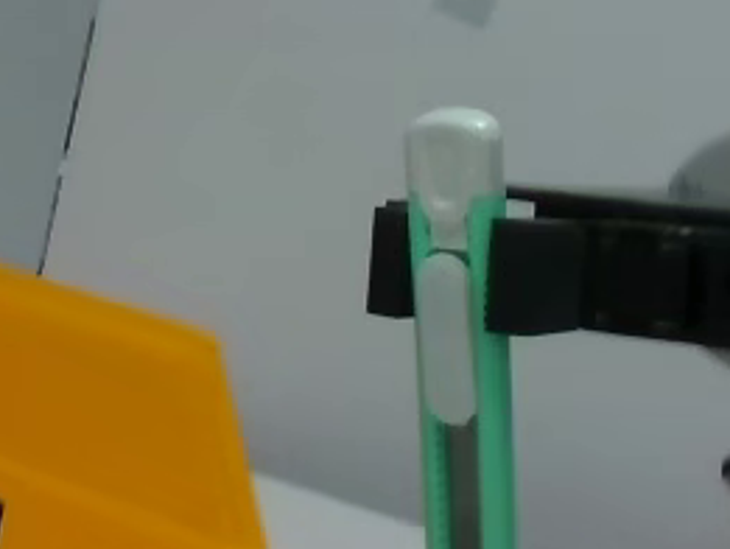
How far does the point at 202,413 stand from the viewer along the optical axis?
527mm

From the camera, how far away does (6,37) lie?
0.84 meters

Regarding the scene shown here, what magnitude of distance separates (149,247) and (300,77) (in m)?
0.13

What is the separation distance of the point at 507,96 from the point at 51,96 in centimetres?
24.4

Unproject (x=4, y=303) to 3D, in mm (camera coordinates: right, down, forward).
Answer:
(-119, 10, 558)

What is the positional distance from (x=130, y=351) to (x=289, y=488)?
1.130ft

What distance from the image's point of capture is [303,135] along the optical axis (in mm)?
923

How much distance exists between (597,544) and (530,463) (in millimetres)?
54

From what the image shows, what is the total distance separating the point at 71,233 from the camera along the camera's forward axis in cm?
93.3

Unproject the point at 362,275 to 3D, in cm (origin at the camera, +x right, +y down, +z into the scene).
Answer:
(-0.1, 0.1, 92.7)

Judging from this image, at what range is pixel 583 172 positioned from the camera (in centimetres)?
91.8

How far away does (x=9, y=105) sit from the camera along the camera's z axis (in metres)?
0.86

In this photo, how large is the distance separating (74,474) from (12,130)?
1.193 feet

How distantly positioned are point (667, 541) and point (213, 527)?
454mm

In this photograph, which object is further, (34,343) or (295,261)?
(295,261)

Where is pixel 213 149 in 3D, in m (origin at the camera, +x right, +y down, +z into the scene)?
(-0.082, -0.068, 0.926)

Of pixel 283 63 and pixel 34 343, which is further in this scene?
pixel 283 63

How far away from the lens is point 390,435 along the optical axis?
3.060 ft

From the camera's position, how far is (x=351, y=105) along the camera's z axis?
3.018 feet

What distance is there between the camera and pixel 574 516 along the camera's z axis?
3.046ft
